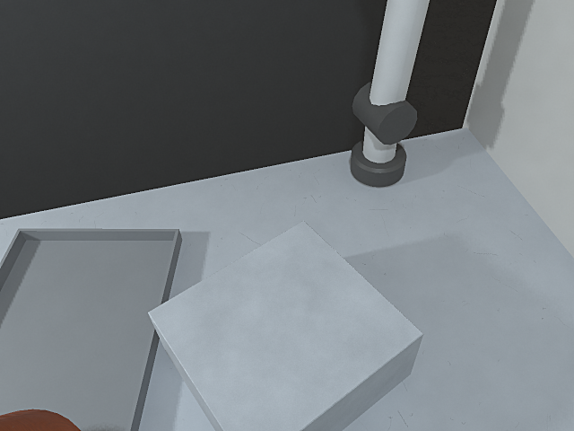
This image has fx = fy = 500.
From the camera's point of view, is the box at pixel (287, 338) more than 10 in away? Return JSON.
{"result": true}
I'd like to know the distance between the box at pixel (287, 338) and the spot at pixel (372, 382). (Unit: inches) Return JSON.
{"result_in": 3.4}
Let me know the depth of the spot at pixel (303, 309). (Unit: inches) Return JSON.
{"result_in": 19.0}
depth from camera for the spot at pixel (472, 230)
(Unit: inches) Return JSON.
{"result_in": 25.7}
